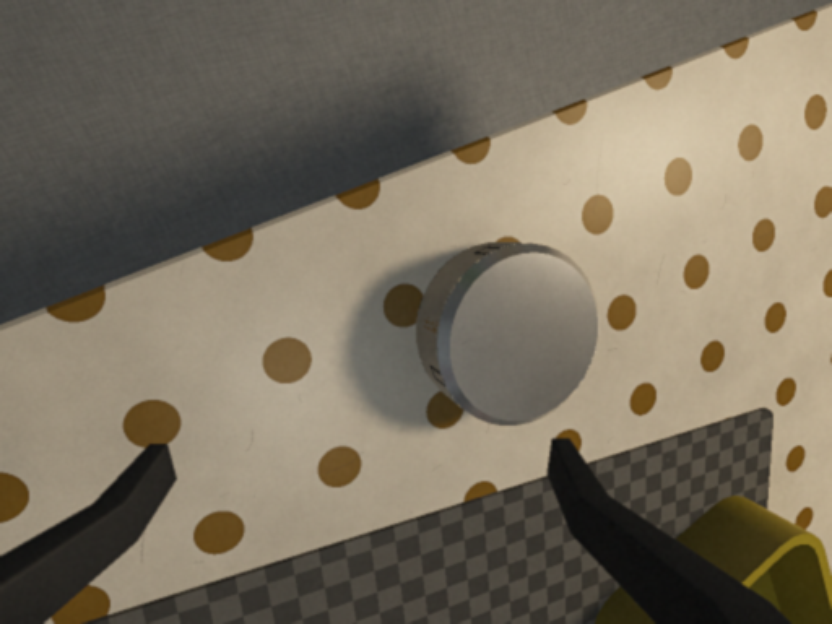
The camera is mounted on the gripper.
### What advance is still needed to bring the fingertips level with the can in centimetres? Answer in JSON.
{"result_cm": 10.3}

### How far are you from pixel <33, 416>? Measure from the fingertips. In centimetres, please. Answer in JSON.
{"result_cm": 15.7}

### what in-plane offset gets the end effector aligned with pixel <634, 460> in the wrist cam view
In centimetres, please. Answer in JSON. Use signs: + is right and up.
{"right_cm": 15.0, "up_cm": -13.0}

